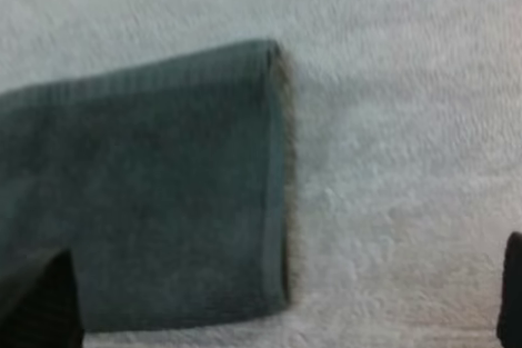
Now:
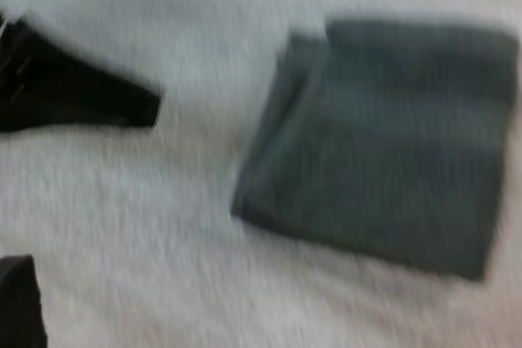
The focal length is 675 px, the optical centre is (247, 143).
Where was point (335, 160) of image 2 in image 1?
[219, 212]
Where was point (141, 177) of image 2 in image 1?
hidden
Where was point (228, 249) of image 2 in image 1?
out of view
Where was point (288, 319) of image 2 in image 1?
out of view
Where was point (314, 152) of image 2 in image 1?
[192, 212]
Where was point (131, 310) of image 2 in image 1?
out of view
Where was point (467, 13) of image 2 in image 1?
out of view
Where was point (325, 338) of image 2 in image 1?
out of view
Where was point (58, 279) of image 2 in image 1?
out of view
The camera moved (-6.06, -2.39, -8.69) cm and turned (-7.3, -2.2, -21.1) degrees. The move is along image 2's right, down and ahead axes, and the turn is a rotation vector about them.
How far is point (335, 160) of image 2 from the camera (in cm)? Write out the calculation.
Same point in image 1: (219, 212)
Lens distortion: small
Without the rotation = (219, 212) rotated by (7.3, 2.2, 21.1) degrees = (237, 118)
Parallax in x = 237 - 335 = -98 px
Pixels from centre = 237 - 247 = -10 px
Depth = (focal length × move right - pixels from centre × move ahead) / parallax = (675 × (-6.06) - (-10) × (-8.69)) / (-98) = (-4090.5 - 86.9) / (-98) = -4177.4 / (-98) = 42.6 cm
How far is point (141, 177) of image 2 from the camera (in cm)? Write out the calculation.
Same point in image 1: hidden, so can't triangulate
Depth by eye ≈ 45.6 cm
